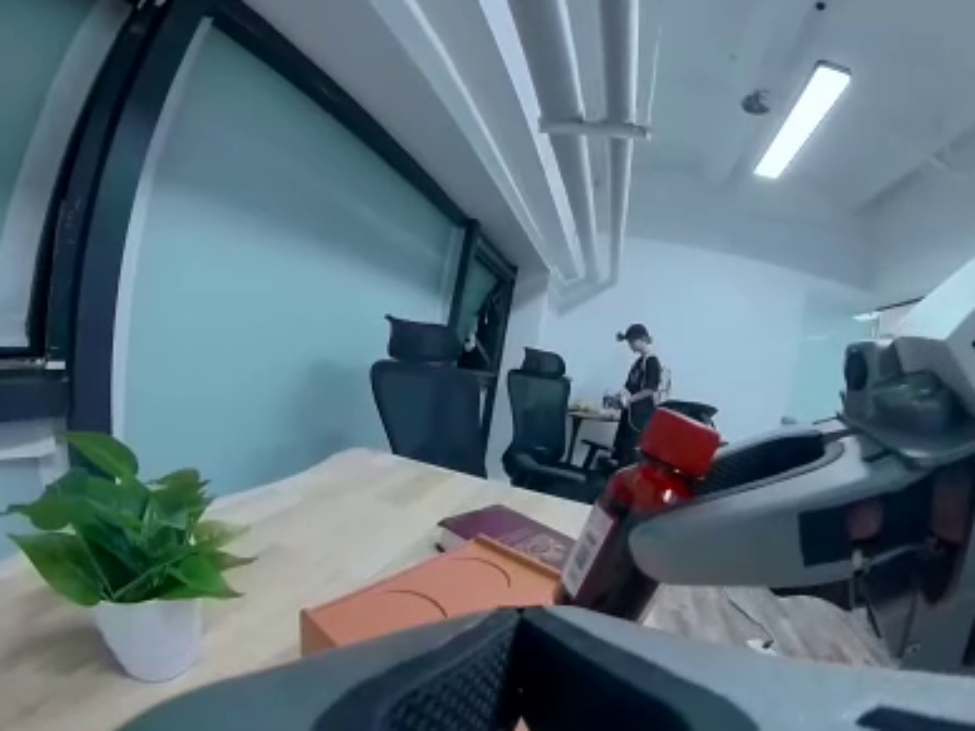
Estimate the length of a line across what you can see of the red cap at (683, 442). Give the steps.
Real span ≈ 3.0 cm
Edge pixels: (647, 425), (712, 457)
Span in the image = √((712 − 647)² + (457 − 425)²) = 72 px
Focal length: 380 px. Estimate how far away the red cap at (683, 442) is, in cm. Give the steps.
Depth = focal length × real span ÷ span in the image = 380 × 3.0 ÷ 72 = 15.8 cm
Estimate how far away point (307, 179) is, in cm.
95.6
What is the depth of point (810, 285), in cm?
305.9
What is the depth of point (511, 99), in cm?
115.3
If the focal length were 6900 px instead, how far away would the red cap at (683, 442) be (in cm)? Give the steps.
Depth = focal length × real span ÷ span in the image = 6900 × 3.0 ÷ 72 = 287.5 cm
